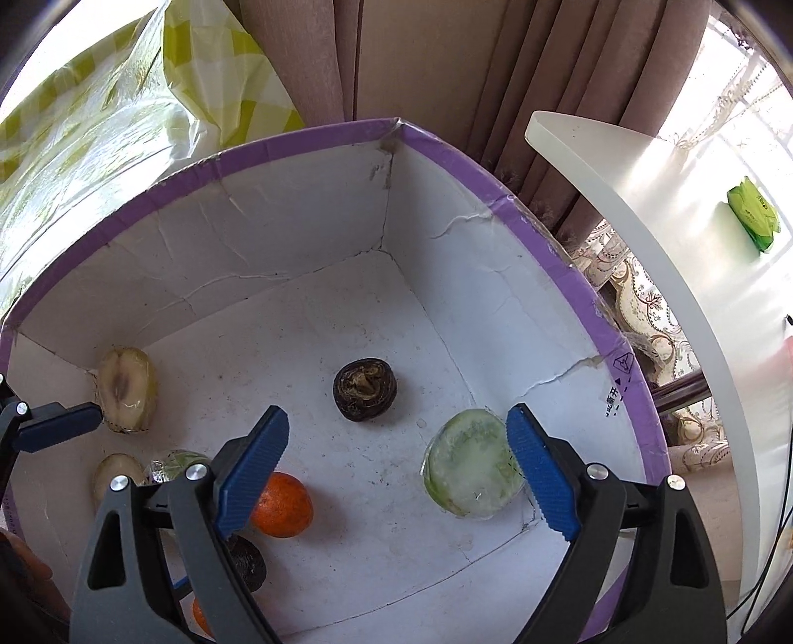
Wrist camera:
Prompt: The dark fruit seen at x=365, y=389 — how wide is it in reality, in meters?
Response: Approx. 0.039 m.

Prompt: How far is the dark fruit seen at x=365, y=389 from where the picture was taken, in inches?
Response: Approx. 6.8 in.

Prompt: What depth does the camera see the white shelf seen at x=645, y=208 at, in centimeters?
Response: Approx. 12.6 cm.

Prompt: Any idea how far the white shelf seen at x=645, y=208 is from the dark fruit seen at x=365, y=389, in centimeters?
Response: Approx. 20.1 cm.

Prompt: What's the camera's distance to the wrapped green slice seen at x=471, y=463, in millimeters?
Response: Approx. 147 mm.

